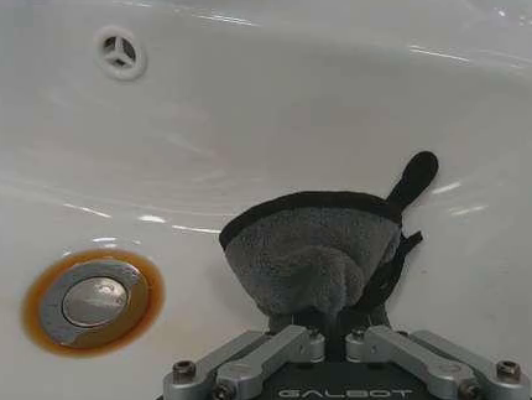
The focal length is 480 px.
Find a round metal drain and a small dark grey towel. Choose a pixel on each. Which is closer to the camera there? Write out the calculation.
Round metal drain: at (97, 301), depth: about 27.0 cm
Small dark grey towel: at (326, 252), depth: about 20.4 cm
Comparison: 20.4 < 27.0
Closer: small dark grey towel
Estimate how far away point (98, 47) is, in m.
0.26
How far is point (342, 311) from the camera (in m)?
0.19
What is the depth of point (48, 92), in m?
0.27
